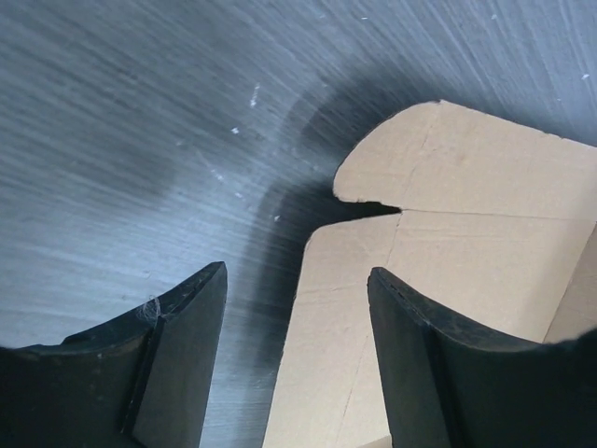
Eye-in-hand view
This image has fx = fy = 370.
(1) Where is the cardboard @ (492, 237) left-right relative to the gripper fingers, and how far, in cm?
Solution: 14 to the right
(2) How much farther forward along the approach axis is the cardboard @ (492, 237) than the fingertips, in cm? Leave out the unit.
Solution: 8
